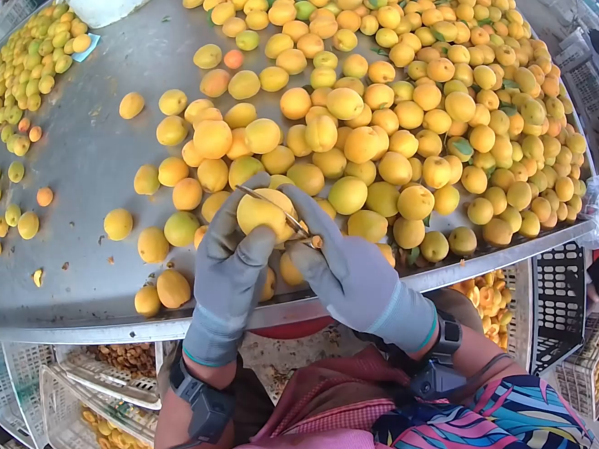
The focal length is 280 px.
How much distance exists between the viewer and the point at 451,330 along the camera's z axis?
0.232 metres

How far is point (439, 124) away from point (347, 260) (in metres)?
0.301

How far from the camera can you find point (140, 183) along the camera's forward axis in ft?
1.126

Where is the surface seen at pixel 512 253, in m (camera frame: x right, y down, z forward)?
(0.335, 0.042, 0.347)

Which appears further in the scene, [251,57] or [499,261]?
[251,57]

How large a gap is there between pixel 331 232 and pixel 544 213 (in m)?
0.439

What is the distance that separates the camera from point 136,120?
0.386 metres

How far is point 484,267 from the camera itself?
341mm

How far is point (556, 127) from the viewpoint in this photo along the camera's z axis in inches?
14.36

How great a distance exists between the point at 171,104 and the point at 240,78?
0.111 m

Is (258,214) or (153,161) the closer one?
(258,214)

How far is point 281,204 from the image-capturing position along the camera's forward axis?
21.9cm

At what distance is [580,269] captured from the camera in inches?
21.97

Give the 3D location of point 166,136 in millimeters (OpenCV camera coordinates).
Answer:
(-194, -128, 358)

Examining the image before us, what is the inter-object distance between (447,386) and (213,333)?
0.223 meters

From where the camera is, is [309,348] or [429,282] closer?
[429,282]

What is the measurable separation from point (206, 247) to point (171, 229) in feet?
0.433

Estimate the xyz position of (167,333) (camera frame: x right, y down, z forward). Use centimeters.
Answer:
(-16.9, 13.4, 30.6)

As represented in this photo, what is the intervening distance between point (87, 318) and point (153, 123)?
1.098ft

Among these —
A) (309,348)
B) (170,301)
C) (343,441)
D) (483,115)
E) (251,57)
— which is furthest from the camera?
(309,348)

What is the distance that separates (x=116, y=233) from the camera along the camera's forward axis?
33.6 centimetres

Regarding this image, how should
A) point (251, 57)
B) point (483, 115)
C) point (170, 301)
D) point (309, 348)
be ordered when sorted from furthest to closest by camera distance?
point (309, 348)
point (251, 57)
point (483, 115)
point (170, 301)

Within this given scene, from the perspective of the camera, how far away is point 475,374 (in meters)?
0.237
